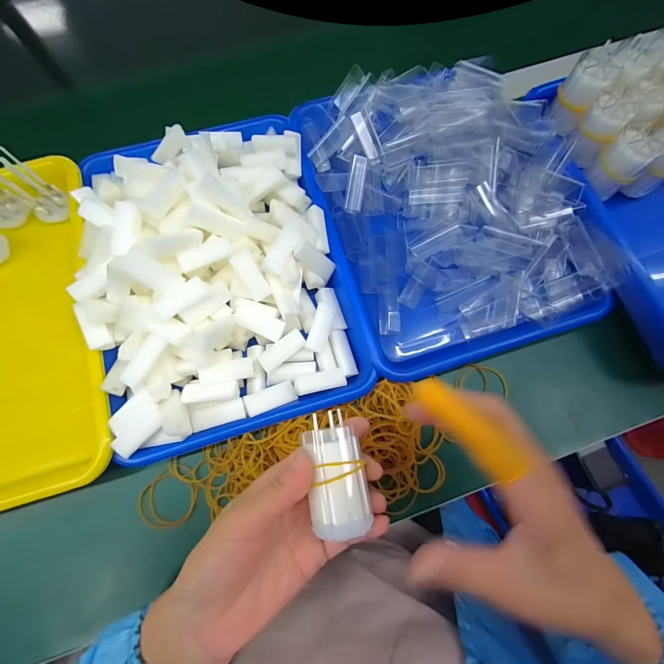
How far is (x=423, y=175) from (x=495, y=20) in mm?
397

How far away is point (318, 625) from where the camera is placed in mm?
233

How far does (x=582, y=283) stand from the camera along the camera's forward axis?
31.5 cm

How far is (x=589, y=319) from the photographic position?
306 millimetres

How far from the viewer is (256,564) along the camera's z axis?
7.41 inches

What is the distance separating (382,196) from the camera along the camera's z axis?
341 mm

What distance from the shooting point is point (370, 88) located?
0.356m

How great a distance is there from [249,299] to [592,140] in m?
0.363

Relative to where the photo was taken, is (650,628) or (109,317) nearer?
(650,628)

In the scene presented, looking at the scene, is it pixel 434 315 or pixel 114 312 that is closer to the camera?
pixel 114 312

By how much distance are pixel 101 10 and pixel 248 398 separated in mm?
1183

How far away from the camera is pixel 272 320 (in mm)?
293

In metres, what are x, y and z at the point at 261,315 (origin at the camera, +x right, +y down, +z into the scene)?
(-0.065, -0.015, 0.293)

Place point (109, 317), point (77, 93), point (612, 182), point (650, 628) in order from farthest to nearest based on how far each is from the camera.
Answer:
1. point (77, 93)
2. point (612, 182)
3. point (109, 317)
4. point (650, 628)

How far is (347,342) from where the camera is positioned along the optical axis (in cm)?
31.7

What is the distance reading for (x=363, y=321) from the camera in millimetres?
315

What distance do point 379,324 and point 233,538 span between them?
0.694 ft

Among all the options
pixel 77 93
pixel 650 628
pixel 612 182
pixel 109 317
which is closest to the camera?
pixel 650 628

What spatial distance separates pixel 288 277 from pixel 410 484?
0.701 feet

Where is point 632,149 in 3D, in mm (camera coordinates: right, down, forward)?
(267, -162, 284)

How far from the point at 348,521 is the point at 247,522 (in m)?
0.059

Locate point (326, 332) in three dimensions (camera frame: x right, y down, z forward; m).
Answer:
(-0.005, 0.000, 0.301)

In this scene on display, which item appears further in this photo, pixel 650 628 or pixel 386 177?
pixel 386 177
